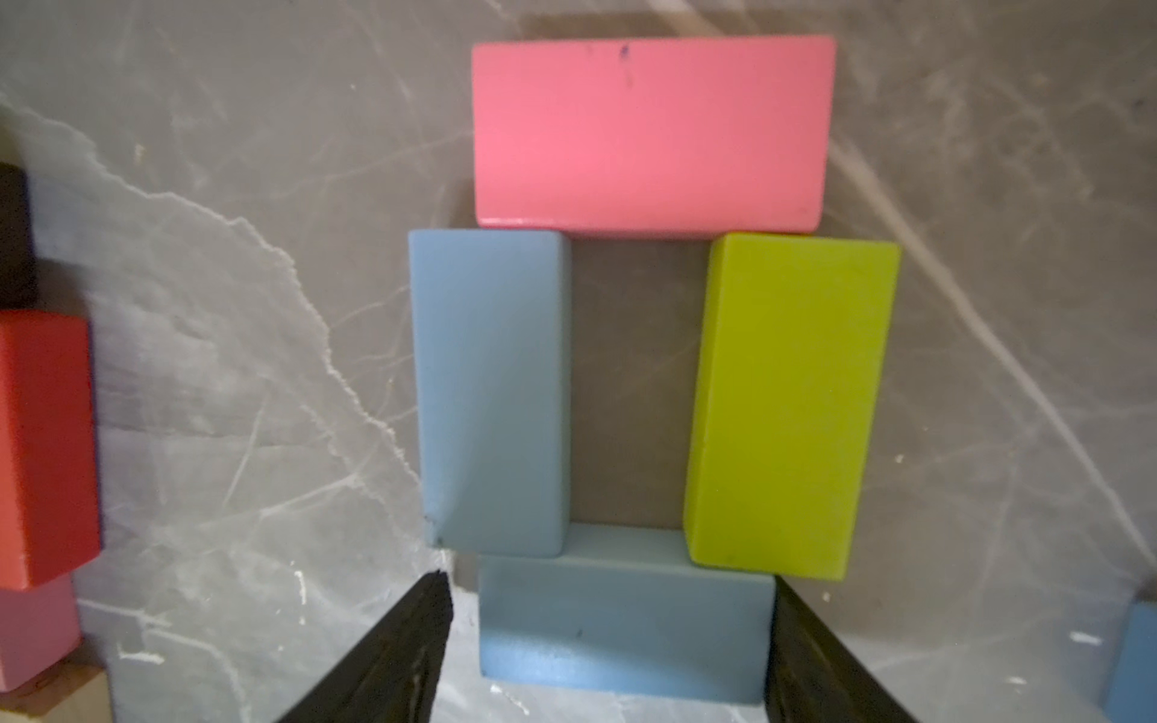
Report the point-to-point distance between the pink block seen at (651, 134) and the light blue bar seen at (625, 625).
around 0.089 metres
please estimate depth for the pink block seen at (651, 134)
around 0.069 metres
Along whichever side is longest, how long is the pink block seen at (651, 134)?
around 0.059 metres
